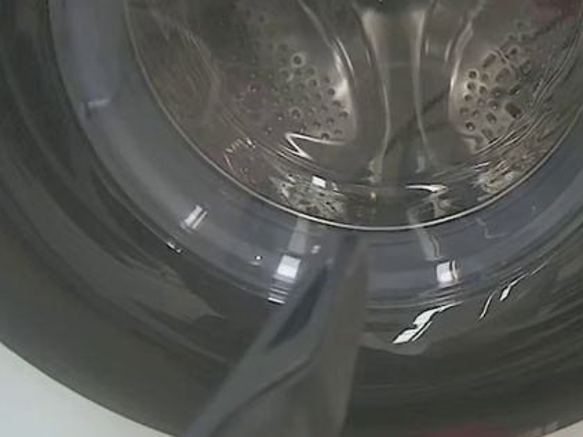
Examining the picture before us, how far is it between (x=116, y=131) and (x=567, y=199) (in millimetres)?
257

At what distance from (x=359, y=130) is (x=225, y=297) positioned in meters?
0.123

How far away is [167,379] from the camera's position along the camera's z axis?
0.412 meters

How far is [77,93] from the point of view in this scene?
391mm

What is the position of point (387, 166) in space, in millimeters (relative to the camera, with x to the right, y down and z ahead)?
(59, -31, 414)

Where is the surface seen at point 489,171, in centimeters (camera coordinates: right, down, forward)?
(11.8, -2.7, 39.3)

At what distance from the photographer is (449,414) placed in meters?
0.398

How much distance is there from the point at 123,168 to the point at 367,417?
0.651ft

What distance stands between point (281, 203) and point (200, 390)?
0.383 feet

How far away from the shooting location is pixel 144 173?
1.366ft

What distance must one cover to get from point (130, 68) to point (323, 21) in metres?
0.110

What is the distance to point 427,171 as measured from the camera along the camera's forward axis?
1.335 ft

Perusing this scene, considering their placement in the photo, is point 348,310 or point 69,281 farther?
point 69,281

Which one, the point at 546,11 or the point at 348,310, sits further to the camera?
the point at 546,11

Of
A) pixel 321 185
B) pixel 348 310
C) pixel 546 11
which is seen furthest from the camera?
pixel 321 185

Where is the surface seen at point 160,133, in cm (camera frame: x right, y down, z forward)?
(-7.2, -5.0, 42.8)

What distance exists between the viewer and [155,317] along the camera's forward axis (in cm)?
40.2

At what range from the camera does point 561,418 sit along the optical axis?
38.1 centimetres

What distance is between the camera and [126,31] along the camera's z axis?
1.305ft

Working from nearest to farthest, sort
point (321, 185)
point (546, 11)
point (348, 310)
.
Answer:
point (348, 310) < point (546, 11) < point (321, 185)

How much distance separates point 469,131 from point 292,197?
0.386 ft

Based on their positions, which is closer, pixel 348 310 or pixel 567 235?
pixel 348 310

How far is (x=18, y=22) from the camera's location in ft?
1.181
